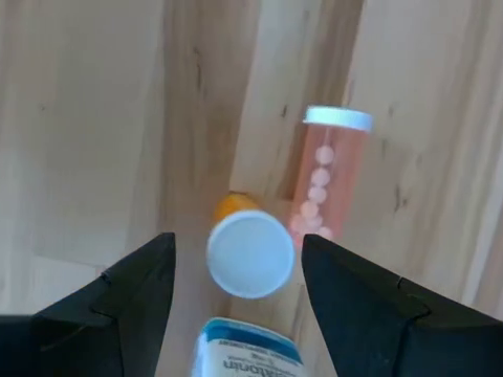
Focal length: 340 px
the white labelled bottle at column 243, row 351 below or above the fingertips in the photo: below
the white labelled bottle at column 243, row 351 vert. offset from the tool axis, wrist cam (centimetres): 5.9 down
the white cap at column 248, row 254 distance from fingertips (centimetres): 0.3
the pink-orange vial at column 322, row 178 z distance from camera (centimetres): 15.8
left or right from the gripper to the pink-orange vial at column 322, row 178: right
